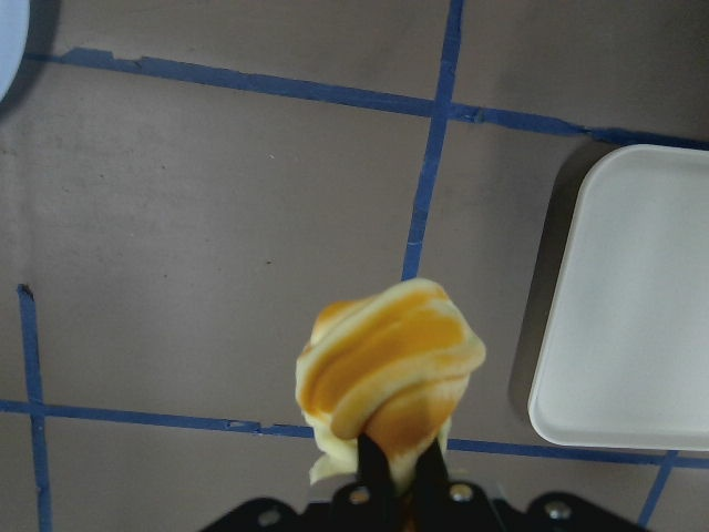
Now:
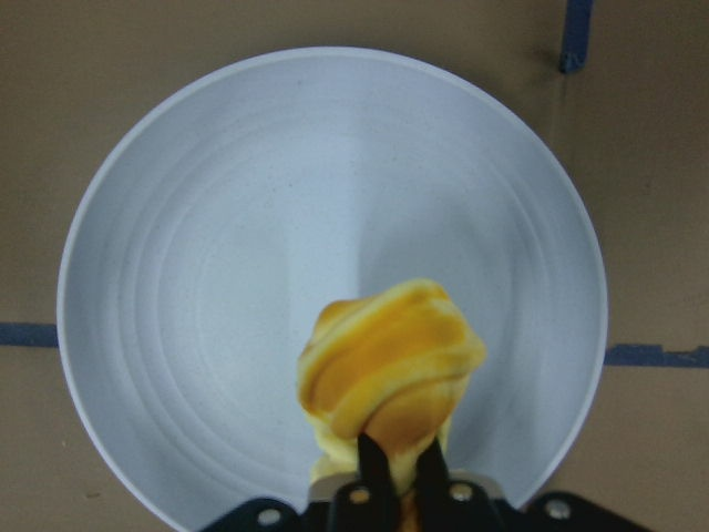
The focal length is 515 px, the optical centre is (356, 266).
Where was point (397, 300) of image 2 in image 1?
moved
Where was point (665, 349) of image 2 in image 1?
[112, 54]
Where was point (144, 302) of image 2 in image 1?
out of view
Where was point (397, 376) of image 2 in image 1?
moved
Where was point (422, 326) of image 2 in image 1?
moved
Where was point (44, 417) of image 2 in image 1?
out of view
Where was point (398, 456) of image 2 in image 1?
moved
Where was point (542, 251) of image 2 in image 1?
out of view
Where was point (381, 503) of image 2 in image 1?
on the gripper
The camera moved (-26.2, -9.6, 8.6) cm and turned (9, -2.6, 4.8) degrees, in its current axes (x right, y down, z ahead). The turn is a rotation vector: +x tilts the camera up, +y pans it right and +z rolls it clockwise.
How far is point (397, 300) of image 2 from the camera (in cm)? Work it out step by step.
In image 1: it moved, so can't triangulate
Depth: about 14.4 cm
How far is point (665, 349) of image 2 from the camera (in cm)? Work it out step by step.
In image 1: (112, 54)
Lens distortion: small
Without the rotation = (112, 54) rotated by (-9, 2.6, -4.8) degrees = (138, 165)
Parallax in x = 138 - 665 = -527 px
Pixels from centre = 138 - 356 = -218 px
Depth = (focal length * move right - pixels from centre * move ahead) / parallax = (515 * (-26.2) - (-218) * 8.6) / (-527) = (-13493 - (-1874.8)) / (-527) = -11618.2 / (-527) = 22.0 cm
